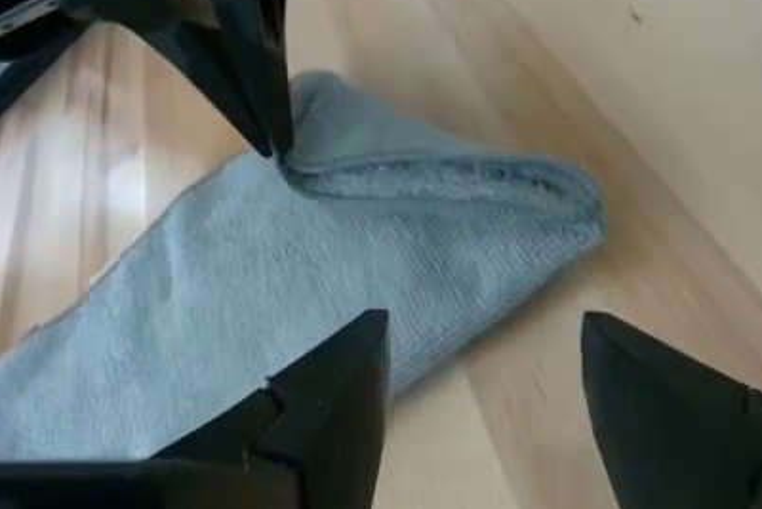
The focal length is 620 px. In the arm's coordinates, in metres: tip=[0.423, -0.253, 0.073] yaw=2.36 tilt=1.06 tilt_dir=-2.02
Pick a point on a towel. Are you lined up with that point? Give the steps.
Towel: at (401, 222)
Spot straight below the gripper: (590, 427)
Offset right in the image ≈ -0.049 m
Offset up in the image ≈ 0.071 m
Image right, in the arm's axes = (cos(yaw), sin(yaw)) = (cos(2.36), sin(2.36)) = (-0.710, 0.704)
Image up, in the arm's axes = (-sin(yaw), cos(yaw)) = (-0.704, -0.710)
Move = offset right × image right + offset up × image up = -0.049 × (-0.710, 0.704) + 0.071 × (-0.704, -0.710) = (-0.015, -0.085) m
Goal = tip + move = (0.423, -0.253) + (-0.015, -0.085) = (0.408, -0.338) m
Length of the move = √((-0.015)² + (-0.085)²) = 0.086 m
Lined up (within 0.02 m)? 0.086 ≥ 0.02, so no
